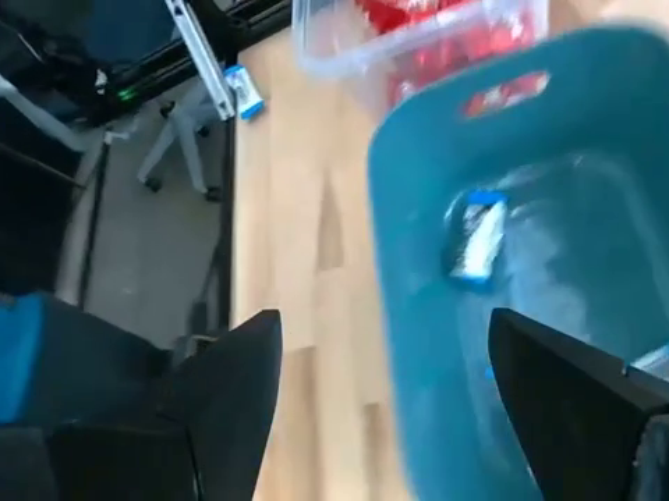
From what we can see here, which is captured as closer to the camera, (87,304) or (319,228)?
(319,228)

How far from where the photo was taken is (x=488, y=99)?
30.8 cm

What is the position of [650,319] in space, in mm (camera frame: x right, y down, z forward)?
(212, 46, 295)

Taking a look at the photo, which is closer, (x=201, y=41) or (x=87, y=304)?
(x=201, y=41)

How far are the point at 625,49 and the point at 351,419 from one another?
0.32m

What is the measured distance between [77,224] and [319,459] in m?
2.21

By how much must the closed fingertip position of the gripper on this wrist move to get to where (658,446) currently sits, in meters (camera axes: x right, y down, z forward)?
(0.026, 0.006, -0.054)

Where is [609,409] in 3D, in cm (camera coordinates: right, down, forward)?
(3.9, 2.3, 6.3)

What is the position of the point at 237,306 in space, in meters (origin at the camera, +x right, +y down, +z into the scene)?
(-0.100, 0.058, 0.472)

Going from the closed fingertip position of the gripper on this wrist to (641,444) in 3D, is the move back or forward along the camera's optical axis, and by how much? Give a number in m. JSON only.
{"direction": "back", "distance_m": 0.052}

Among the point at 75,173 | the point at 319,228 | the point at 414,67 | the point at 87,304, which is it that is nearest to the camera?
the point at 414,67

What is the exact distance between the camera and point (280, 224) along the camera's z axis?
484 millimetres

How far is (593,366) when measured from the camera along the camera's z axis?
7.2 cm

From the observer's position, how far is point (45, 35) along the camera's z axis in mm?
619

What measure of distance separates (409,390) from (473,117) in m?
0.20

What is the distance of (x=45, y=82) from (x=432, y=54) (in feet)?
1.96

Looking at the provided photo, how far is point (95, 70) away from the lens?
26.81 inches

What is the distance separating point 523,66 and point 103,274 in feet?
6.64

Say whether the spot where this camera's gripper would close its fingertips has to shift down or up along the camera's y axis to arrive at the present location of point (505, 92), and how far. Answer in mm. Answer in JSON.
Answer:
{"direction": "up", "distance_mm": 126}

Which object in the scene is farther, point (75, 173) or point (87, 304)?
point (75, 173)

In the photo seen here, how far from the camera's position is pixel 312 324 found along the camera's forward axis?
1.386 feet

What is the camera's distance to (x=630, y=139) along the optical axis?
31.0cm

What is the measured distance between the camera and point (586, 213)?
33.9 centimetres

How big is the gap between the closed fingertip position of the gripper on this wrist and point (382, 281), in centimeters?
15.9

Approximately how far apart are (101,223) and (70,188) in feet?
1.11

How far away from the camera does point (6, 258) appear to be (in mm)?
1928

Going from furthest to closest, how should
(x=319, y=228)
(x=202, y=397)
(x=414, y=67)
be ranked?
(x=319, y=228) > (x=414, y=67) > (x=202, y=397)
